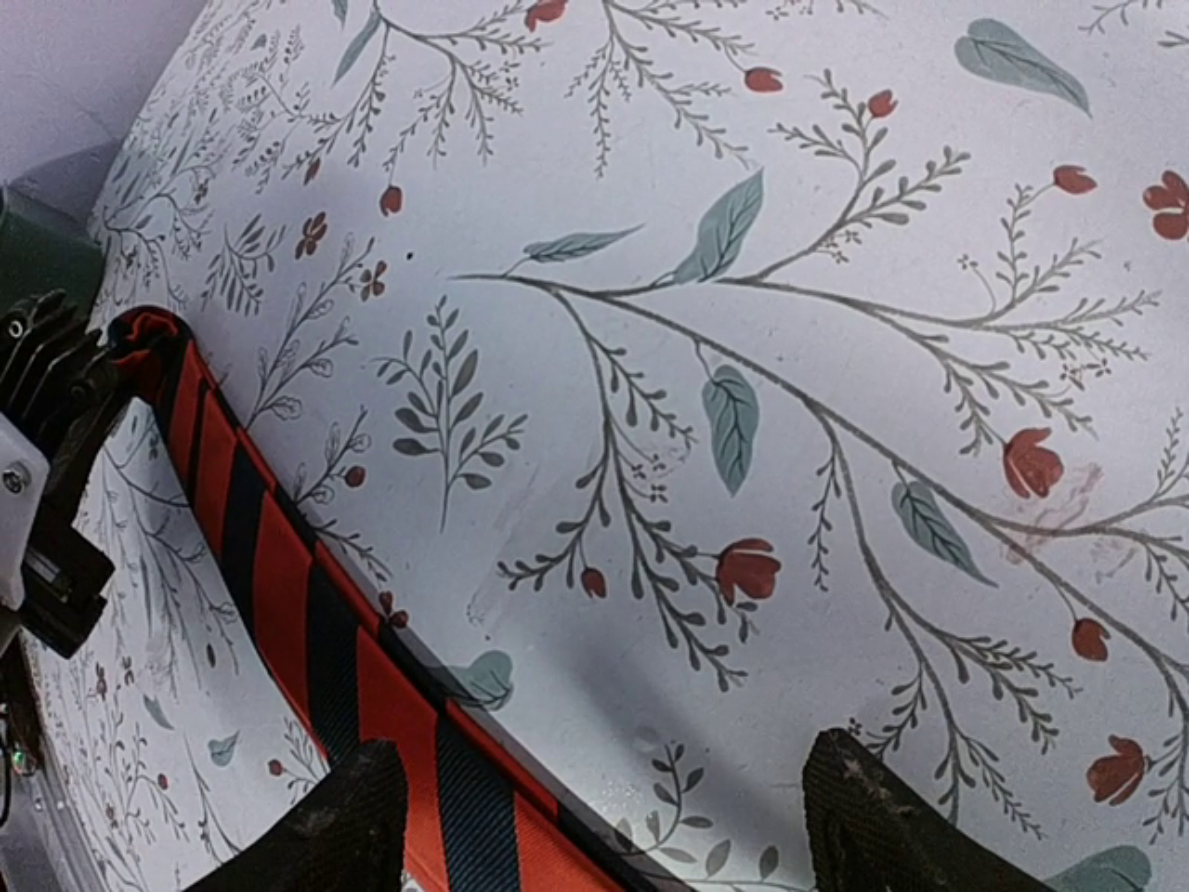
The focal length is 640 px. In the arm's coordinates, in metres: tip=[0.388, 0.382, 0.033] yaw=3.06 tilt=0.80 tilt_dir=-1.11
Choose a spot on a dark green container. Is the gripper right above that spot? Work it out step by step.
Dark green container: pixel (64, 268)
Going straight down, the gripper lands at: (654, 739)
Error right in the image ~ -0.369 m
Error up in the image ~ 0.210 m
Image right, in the arm's axes = (cos(yaw), sin(yaw)) = (cos(3.06), sin(3.06)) = (-0.997, 0.082)
Image up, in the arm's axes = (-sin(yaw), cos(yaw)) = (-0.082, -0.997)
Move = error right * image right + error up * image up = -0.369 * (-0.997, 0.082) + 0.210 * (-0.082, -0.997) = (0.351, -0.240) m
Goal = tip + move = (0.388, 0.382) + (0.351, -0.240) = (0.739, 0.142) m
Distance to move = sqrt(0.351**2 + (-0.240)**2) = 0.425 m
Lined up (within 0.02 m)? 0.425 >= 0.02, so no
